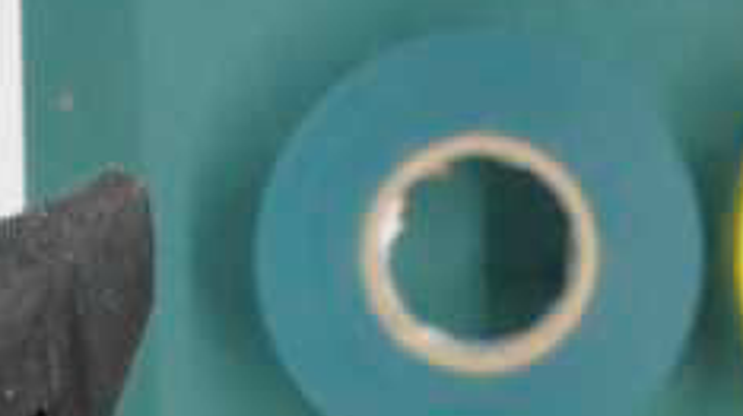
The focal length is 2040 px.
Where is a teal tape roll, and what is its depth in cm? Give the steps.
Location: (442, 401)
Opposite edges: (258, 254), (700, 254)
Size in pixels = 700 − 258 = 442 px
True size ≈ 7.2 cm
Depth = focal length × true size ÷ size in pixels = 2040 × 7.2 ÷ 442 = 33.2 cm
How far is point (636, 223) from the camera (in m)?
0.332
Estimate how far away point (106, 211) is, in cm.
15.3
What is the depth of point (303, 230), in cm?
33.4
